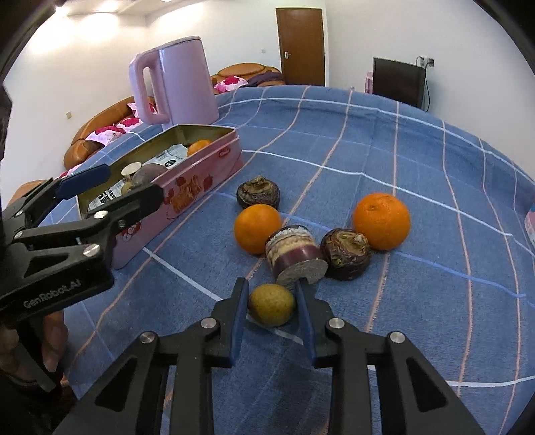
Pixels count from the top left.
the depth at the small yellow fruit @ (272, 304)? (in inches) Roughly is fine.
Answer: 4 inches
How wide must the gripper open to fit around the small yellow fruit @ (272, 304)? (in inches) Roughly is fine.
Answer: 1 inch
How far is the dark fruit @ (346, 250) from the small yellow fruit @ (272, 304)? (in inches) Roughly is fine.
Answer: 2 inches
